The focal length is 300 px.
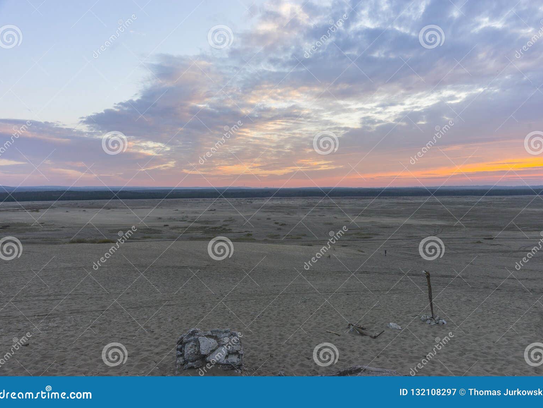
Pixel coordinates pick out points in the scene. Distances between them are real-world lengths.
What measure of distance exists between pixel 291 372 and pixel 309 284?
943 centimetres

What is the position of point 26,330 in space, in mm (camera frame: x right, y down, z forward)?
(-8533, 4416, 10569)

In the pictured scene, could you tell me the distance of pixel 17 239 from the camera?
3191cm

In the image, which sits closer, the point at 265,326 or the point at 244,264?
the point at 265,326

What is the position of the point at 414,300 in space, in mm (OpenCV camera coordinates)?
(6992, 4728, 14693)

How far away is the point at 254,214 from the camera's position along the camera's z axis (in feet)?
210

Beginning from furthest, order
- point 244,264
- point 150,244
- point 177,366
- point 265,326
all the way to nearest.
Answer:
point 150,244, point 244,264, point 265,326, point 177,366

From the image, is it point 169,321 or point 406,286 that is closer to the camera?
point 169,321

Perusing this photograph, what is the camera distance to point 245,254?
84.5 feet

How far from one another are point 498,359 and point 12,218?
232 feet

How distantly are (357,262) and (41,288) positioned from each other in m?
20.1

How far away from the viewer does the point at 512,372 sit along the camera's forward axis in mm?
8328

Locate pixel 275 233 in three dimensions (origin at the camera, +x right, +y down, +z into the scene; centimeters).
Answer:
(51, 391, 3953)

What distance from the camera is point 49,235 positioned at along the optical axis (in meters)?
36.2

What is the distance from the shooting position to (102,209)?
260 ft

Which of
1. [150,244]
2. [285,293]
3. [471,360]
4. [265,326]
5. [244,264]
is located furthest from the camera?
[150,244]

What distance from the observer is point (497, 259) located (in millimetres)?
24174

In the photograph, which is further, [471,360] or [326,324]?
[326,324]

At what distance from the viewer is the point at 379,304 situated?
14175 millimetres

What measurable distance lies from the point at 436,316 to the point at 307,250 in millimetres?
16573

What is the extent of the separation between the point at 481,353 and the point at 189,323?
10.1 metres

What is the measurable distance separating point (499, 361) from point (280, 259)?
55.5ft

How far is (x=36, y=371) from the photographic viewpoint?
26.6 ft
